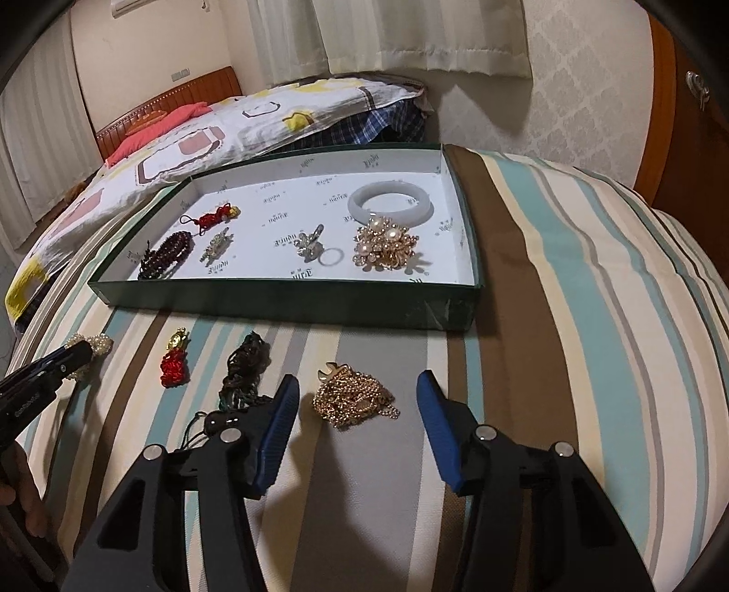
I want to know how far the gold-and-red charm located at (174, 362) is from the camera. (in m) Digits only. 0.136
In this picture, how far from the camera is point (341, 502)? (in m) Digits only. 0.090
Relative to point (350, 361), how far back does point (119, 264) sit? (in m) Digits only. 0.074
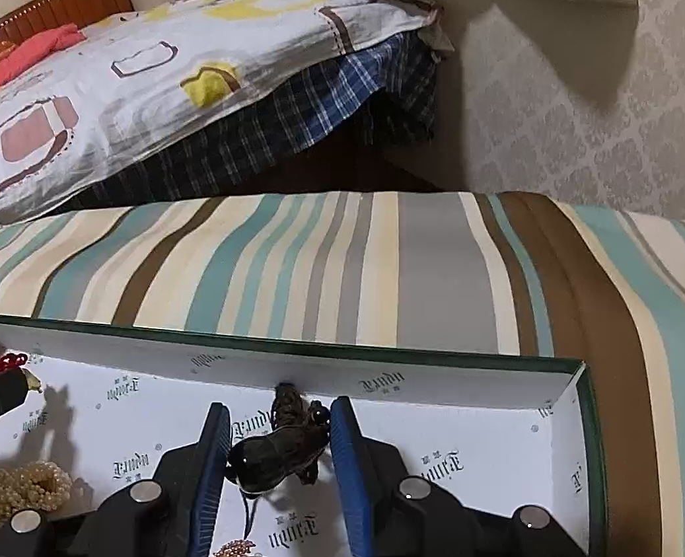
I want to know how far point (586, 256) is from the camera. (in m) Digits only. 0.211
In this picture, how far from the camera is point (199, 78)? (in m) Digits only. 0.502
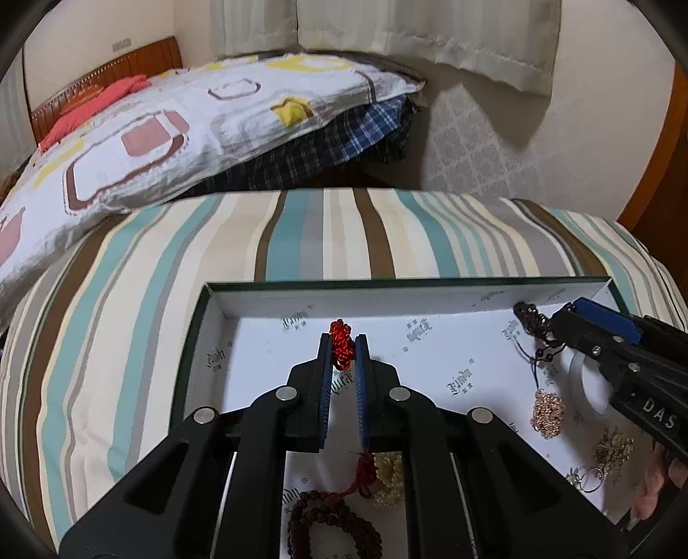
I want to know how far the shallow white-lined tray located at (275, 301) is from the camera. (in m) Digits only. 0.148
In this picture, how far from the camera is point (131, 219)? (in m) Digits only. 0.245
